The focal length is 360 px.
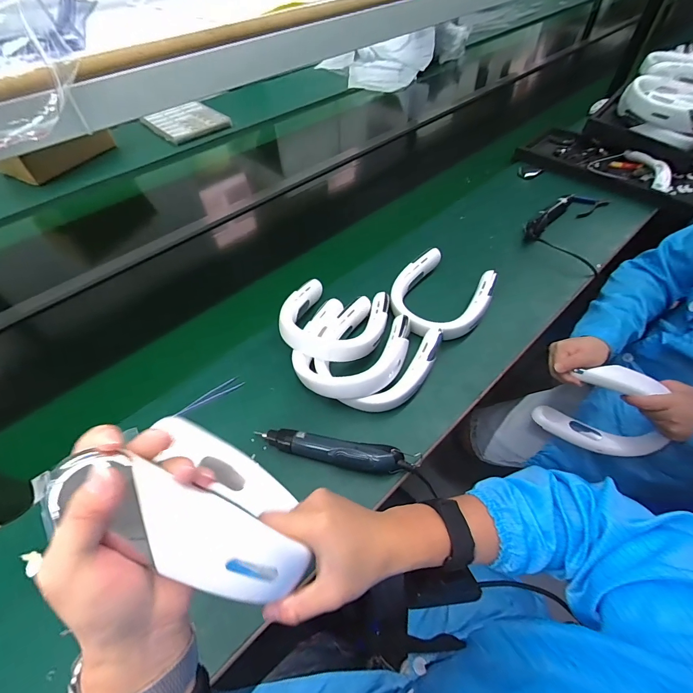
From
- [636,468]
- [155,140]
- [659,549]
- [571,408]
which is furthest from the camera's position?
[155,140]

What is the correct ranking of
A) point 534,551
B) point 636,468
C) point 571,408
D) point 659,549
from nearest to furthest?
point 659,549 < point 534,551 < point 636,468 < point 571,408

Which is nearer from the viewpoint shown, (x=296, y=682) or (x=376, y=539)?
(x=376, y=539)

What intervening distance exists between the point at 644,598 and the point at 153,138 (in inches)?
68.53

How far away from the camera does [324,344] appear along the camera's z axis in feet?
2.089

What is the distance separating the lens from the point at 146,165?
4.317 feet

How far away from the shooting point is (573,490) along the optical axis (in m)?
0.357

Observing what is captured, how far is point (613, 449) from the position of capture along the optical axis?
739mm

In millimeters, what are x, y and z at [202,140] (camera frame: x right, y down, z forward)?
(-555, -794, 1386)

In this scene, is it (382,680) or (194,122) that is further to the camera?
(194,122)

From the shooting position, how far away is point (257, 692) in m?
0.521

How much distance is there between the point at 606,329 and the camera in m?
0.717

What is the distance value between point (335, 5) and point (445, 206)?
0.643 m

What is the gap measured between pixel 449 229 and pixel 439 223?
0.158ft

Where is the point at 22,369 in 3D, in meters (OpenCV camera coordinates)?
(-1.018, 0.071, 1.130)

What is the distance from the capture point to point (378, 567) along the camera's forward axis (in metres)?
0.304

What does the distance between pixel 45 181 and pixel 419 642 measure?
1.620 metres

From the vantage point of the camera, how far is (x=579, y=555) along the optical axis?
1.097 ft

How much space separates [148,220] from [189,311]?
1.826 ft

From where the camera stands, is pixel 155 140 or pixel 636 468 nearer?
pixel 636 468

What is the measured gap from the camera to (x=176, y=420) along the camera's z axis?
16.99 inches

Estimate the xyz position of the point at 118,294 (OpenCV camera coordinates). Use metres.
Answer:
(-0.782, -0.179, 1.231)

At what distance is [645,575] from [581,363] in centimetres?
45.3
